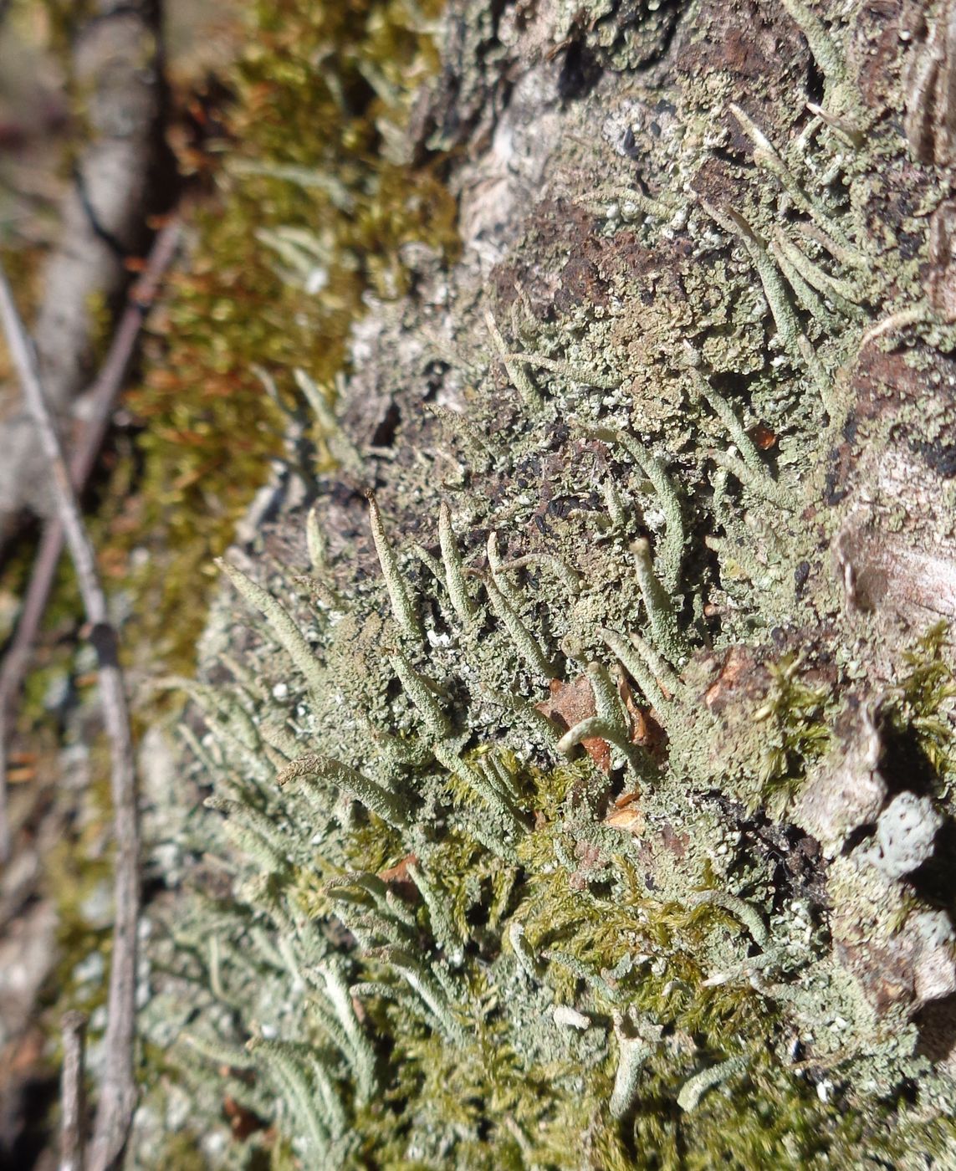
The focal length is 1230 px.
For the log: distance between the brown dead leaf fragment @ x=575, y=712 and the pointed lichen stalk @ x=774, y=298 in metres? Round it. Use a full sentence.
The real-world distance between the brown dead leaf fragment @ x=575, y=712 and the pointed lichen stalk @ x=774, y=298 is approximately 0.04 m.
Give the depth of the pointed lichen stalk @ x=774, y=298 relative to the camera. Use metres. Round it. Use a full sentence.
Along the camera's viewing axis, the pointed lichen stalk @ x=774, y=298 is 0.10 m out.
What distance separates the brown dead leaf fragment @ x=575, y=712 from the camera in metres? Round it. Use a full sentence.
The camera is separated from the brown dead leaf fragment @ x=575, y=712 by 0.10 m.
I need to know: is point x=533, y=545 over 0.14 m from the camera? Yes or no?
no
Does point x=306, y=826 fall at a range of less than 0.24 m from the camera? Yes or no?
yes
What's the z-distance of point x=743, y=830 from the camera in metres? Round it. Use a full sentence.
The estimated depth of point x=743, y=830 from the camera is 0.10 m.
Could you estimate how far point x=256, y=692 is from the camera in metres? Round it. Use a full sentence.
From where the picture was taken, point x=256, y=692 is about 0.12 m away.
